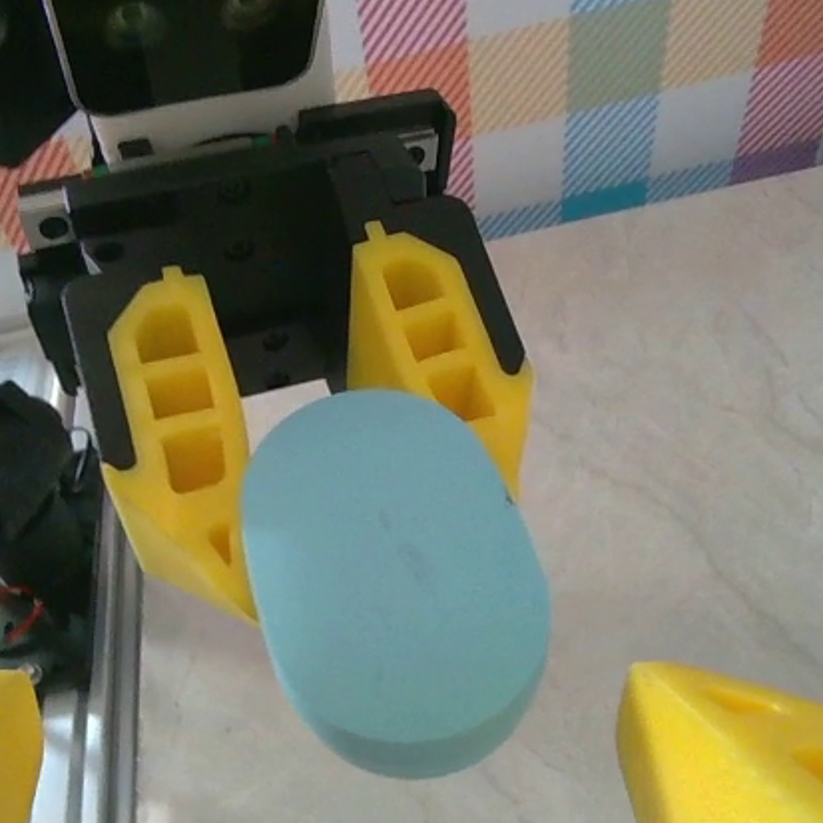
- To line the hand up with the case at 393,582, how far left or right, and how far up or down?
- right: 0.009 meters and up: 0.005 meters
- Along the approach vector, what's the offset from the TCP to the case at 393,582?
- 0.018 meters
